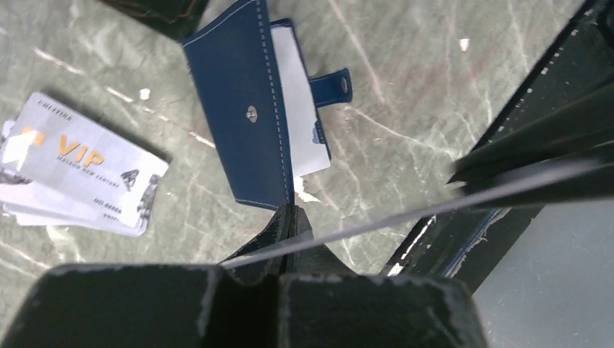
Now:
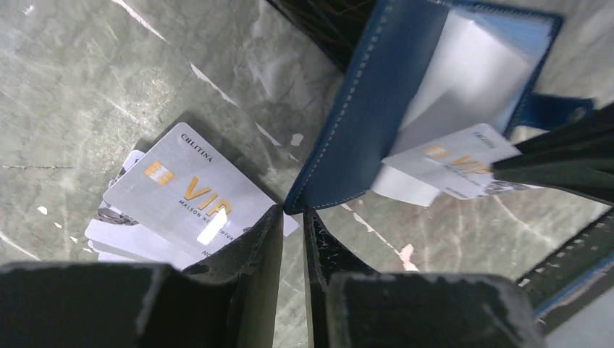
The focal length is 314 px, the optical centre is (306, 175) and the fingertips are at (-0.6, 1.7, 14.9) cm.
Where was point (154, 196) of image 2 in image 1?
[35, 156]
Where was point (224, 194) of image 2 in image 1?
[93, 146]
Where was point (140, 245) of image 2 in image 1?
[40, 200]
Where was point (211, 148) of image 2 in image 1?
[67, 109]
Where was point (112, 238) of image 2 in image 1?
[17, 198]
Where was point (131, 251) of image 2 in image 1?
[36, 208]
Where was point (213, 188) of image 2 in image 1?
[82, 142]
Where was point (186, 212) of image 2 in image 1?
[67, 166]
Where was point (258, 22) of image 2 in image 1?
[73, 5]
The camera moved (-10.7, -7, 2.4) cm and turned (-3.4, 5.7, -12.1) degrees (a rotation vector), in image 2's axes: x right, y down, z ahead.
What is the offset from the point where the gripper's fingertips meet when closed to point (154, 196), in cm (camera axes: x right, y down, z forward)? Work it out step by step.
Same point in image 1: (35, 156)
Lens distortion: small
Without the rotation = (35, 156) rotated by (3.4, -5.7, 12.1) degrees = (-15, 68)
Disparity in x = -15 - 154 = -169 px
Pixels from centre = -15 - 306 = -321 px
Depth = (focal length · move right - pixels from centre · move ahead) / disparity = (314 · (-10.7) - (-321) · 2.4) / (-169) = (-3359.8 - (-770.4)) / (-169) = -2589.4 / (-169) = 15.3 cm
Right of the camera = (x - centre x) · depth / focal length = (154 - 306) · 15.3 / 314 = -7.4 cm
Down from the camera = (y - centre y) · depth / focal length = (196 - 175) · 15.3 / 314 = 1.0 cm
Offset = (right, down, depth) - fingertips = (-7.4, 1.0, 15.3) - (-0.6, 1.7, 14.9) = (-6.8, -0.7, 0.4) cm
Between the fingers? no
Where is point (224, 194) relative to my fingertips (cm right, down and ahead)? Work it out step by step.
Same point in image 1: (93, 146)
Lens distortion: small
Without the rotation = (93, 146) rotated by (3.4, -5.7, 12.1) degrees = (55, 73)
Disparity in x = 55 - 224 = -169 px
Pixels from centre = 55 - 306 = -251 px
Depth = (focal length · move right - pixels from centre · move ahead) / disparity = (314 · (-10.7) - (-251) · 2.4) / (-169) = (-3359.8 - (-602.4)) / (-169) = -2757.4 / (-169) = 16.3 cm
Right of the camera = (x - centre x) · depth / focal length = (224 - 306) · 16.3 / 314 = -4.3 cm
Down from the camera = (y - centre y) · depth / focal length = (194 - 175) · 16.3 / 314 = 1.0 cm
Offset = (right, down, depth) - fingertips = (-4.3, 1.0, 16.3) - (-0.6, 1.7, 14.9) = (-3.7, -0.7, 1.4) cm
Between the fingers? maybe
